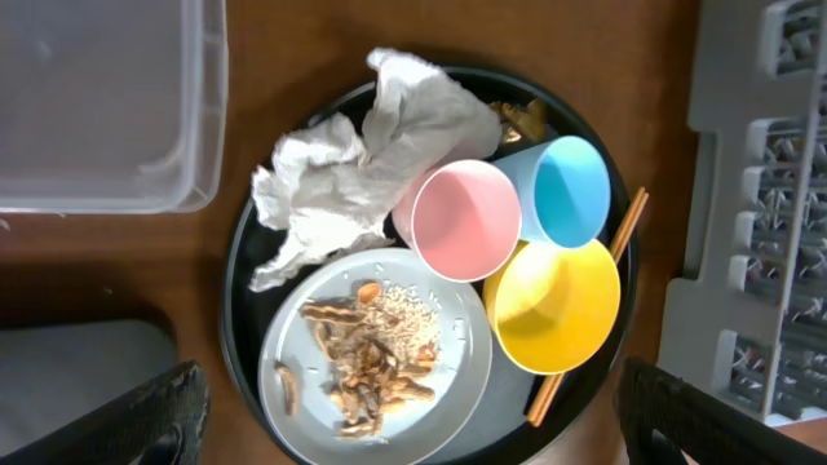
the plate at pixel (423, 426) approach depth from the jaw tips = 178 mm
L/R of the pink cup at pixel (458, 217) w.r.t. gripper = Right
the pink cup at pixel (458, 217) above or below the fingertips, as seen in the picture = Above
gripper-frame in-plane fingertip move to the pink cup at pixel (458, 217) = 30 mm to the right, 47 mm down
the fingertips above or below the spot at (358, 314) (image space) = Below
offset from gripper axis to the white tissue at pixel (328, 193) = 60 mm to the left, 31 mm down
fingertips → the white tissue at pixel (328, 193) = 213 mm
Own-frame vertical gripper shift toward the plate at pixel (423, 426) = Down
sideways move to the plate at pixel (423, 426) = 7 mm to the right
